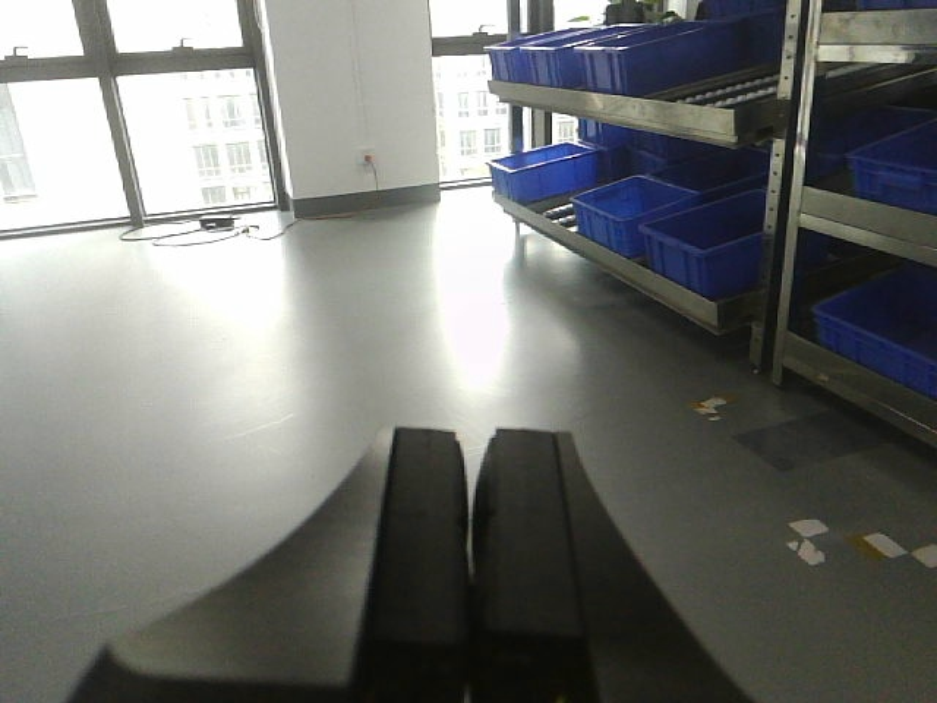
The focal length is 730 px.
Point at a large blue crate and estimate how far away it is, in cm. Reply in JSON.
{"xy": [567, 167], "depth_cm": 305.3}
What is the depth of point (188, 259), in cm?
328.9
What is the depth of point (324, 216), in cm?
381.3
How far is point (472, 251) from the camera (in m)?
3.16
